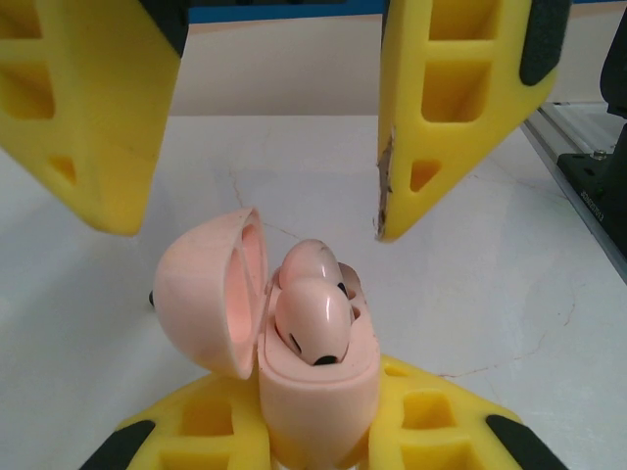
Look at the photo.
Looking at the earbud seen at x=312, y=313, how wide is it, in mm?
Approximately 13 mm.
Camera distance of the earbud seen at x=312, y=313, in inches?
Approximately 2.4 in.
